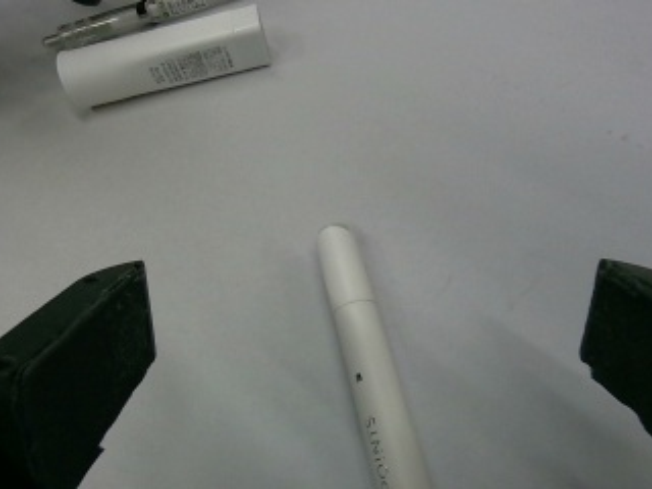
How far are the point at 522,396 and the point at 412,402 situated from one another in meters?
0.028

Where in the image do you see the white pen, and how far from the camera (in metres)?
(367,357), 0.113 metres

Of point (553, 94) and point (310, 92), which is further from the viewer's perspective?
point (310, 92)

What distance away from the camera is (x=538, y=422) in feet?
0.361

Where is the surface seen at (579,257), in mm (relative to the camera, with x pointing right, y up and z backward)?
(75, -4, -130)

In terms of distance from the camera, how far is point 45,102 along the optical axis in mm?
212

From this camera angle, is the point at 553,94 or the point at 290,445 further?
the point at 553,94

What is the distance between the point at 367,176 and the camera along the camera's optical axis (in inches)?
6.21

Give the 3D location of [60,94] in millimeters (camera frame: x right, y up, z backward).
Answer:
(-129, 73, -214)

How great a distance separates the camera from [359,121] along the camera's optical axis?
172 millimetres

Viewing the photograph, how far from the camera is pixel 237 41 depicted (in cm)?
18.6

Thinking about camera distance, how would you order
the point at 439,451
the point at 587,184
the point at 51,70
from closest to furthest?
the point at 439,451 → the point at 587,184 → the point at 51,70

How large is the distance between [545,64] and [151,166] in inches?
6.32

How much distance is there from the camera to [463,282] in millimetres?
132

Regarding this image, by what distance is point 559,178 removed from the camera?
14.5 centimetres

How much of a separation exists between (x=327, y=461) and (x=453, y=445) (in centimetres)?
3.2

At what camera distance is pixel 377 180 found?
0.156m

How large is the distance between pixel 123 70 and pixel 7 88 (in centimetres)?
8.6
